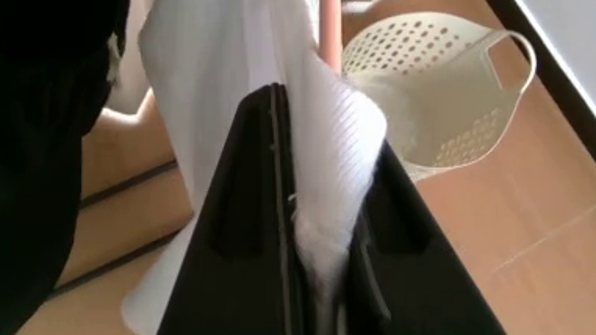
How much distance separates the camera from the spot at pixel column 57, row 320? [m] Roughly 1.113 metres from the viewpoint.
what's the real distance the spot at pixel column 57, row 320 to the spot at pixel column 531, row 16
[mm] That's roughly 1485 millimetres.
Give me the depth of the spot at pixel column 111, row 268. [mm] 1161 millimetres.
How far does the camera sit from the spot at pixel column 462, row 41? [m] Its depth is about 1.220 metres.
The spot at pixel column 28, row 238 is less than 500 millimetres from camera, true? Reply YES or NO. YES
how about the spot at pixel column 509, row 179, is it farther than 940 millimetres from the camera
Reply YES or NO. YES
